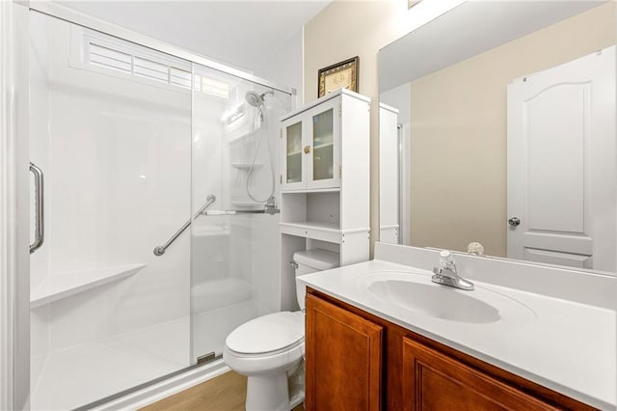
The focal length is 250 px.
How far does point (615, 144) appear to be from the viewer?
2.49 ft

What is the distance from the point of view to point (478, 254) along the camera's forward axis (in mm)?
1042

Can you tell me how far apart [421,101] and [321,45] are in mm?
905

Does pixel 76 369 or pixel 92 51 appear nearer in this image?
pixel 76 369

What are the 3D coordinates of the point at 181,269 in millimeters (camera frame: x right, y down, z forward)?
(-1166, 590, 2340)

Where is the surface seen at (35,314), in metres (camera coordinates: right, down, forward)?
(-1.74, 0.69, 1.62)

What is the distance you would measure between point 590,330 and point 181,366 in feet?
6.52

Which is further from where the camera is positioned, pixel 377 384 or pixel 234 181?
pixel 234 181

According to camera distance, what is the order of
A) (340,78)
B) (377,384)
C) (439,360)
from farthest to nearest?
(340,78)
(377,384)
(439,360)

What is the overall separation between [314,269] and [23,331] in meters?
1.15

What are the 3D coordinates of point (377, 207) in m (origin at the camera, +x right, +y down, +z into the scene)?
(0.39, 0.01, 1.44)

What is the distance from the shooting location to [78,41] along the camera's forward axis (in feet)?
6.17

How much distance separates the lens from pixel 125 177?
6.98ft

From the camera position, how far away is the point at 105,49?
199 cm

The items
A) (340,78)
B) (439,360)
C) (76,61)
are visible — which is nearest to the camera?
(439,360)

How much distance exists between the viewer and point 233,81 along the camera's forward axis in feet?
6.13

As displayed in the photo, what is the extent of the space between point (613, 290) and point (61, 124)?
307cm

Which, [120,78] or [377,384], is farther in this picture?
[120,78]

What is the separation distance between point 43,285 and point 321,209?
186cm

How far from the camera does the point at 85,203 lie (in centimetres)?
197

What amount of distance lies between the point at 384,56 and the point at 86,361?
2.70 meters

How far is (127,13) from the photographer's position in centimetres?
174

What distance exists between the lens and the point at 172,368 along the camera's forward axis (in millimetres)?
1640
